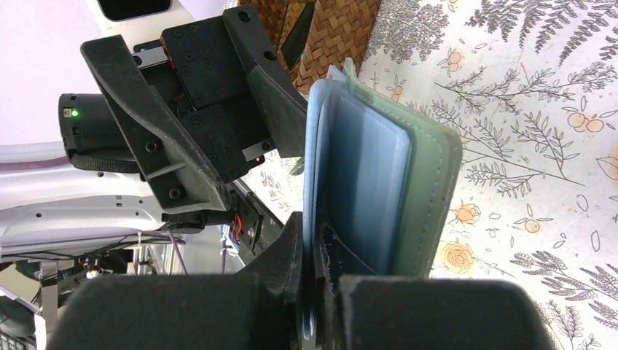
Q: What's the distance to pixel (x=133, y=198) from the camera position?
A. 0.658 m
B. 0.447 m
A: B
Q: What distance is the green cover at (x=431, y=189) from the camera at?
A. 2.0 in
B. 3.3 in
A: B
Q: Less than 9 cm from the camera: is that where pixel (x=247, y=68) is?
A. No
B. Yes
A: A
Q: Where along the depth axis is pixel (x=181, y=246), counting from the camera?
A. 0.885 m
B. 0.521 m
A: A
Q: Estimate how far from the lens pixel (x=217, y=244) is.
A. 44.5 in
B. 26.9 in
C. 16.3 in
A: B
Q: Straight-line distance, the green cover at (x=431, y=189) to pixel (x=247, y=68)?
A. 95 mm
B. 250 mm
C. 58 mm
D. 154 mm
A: D
